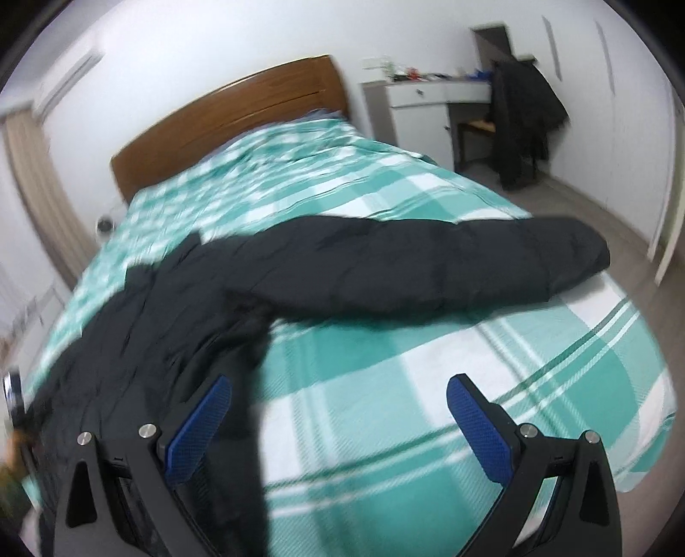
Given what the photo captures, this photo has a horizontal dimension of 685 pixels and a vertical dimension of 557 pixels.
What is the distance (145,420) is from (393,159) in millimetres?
698

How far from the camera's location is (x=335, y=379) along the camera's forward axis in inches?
8.89

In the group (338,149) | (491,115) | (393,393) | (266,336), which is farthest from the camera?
(491,115)

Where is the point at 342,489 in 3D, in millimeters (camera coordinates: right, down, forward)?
(2, 138, 152)

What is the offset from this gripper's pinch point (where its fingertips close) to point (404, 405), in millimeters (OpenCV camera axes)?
(50, 49, 63)

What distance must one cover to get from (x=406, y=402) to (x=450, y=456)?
0.188ft

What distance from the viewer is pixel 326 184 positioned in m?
0.606

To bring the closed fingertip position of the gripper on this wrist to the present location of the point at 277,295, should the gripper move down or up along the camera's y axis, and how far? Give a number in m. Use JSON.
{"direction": "up", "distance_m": 0.038}

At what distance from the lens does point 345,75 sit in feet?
4.738

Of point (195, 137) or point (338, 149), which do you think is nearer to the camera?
point (338, 149)

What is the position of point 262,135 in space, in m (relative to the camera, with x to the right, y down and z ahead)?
(-0.445, -0.929, 1.276)

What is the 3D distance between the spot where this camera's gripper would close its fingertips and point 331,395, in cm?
9.9

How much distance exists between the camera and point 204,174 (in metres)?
1.269

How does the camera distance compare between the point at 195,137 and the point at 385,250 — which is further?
the point at 195,137

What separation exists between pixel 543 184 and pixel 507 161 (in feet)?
1.553

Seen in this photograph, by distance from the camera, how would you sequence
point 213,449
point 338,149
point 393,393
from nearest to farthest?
1. point 213,449
2. point 393,393
3. point 338,149

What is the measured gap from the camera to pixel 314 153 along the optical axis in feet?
3.232

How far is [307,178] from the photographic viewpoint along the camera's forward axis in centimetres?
71.4

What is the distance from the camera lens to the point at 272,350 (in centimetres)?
27.0

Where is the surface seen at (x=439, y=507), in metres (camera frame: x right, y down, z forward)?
(0.067, 0.141, 0.124)

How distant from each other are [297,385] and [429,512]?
6.20 inches

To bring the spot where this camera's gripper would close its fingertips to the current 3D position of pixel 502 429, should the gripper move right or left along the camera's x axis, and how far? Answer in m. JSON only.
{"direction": "right", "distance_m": 0.051}

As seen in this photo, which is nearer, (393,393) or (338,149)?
(393,393)

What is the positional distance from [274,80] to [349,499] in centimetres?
205.1

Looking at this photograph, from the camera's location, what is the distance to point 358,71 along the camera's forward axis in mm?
1437

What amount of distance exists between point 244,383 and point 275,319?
0.104 metres

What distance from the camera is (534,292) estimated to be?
0.202m
